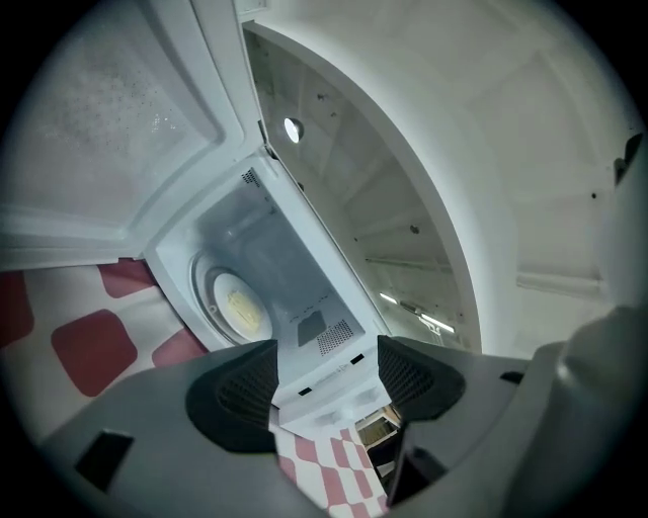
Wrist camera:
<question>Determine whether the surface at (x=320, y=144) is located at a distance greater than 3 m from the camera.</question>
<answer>Yes.</answer>
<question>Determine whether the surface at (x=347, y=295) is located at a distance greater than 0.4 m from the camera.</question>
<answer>No.</answer>
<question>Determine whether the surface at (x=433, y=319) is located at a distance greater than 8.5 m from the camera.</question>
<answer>No.</answer>
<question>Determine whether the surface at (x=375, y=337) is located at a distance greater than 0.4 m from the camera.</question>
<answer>No.</answer>
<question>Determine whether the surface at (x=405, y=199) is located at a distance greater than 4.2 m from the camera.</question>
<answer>No.</answer>
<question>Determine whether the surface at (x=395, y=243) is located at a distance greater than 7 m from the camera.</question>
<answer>No.</answer>
